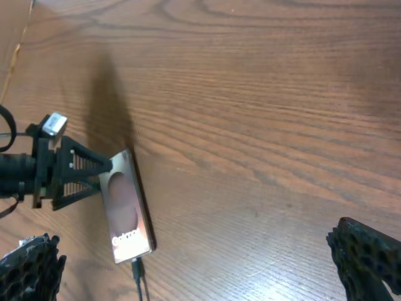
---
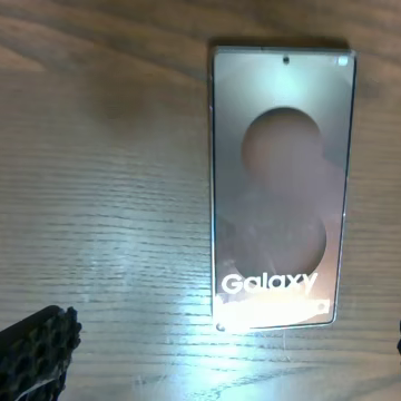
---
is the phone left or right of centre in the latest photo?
right

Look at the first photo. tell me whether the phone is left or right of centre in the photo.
left

